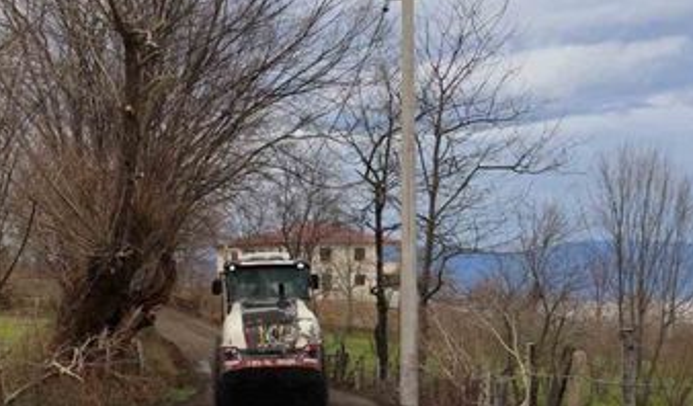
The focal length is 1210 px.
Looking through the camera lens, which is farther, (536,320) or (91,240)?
(536,320)

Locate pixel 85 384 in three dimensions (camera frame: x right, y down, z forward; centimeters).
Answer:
(-504, 350, 2299)

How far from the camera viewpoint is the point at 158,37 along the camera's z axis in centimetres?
2779

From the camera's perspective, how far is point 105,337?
2546 centimetres

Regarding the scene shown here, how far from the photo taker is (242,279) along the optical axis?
2761cm

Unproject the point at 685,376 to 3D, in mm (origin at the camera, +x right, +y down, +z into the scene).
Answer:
(13873, 7101, 50317)

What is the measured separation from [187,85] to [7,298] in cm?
1051

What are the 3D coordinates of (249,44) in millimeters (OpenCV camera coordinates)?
(-2493, -4064, 30738)

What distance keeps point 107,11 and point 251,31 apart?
5.50 meters

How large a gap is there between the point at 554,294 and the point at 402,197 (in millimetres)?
18015

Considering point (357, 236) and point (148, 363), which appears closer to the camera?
point (148, 363)

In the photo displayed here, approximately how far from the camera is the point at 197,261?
2031 inches

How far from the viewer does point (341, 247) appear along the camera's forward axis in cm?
7255

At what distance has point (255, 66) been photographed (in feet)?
101

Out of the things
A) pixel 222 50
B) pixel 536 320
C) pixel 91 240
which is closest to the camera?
pixel 91 240

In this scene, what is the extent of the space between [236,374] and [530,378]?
12.5 m

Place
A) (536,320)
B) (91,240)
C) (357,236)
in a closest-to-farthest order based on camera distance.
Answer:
(91,240) < (536,320) < (357,236)

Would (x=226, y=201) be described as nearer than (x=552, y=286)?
Yes

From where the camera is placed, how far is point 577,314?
4214cm

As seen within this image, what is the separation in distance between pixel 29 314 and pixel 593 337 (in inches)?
925

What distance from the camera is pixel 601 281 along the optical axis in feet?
172

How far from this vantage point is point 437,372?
2377cm

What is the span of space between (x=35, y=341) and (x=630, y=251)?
36.4 m
